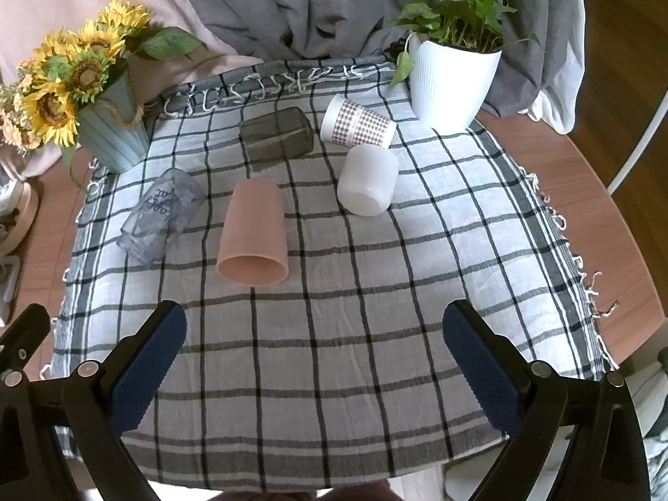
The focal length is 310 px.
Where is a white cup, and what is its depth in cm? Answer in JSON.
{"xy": [369, 174], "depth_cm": 34.4}
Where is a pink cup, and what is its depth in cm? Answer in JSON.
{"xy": [262, 229], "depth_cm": 30.7}
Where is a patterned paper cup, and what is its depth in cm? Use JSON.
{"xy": [349, 124], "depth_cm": 40.3}
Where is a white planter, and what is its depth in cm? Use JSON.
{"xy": [450, 81], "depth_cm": 37.2}
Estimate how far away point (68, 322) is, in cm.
31.9
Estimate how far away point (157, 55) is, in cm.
38.4
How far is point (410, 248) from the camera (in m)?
0.348
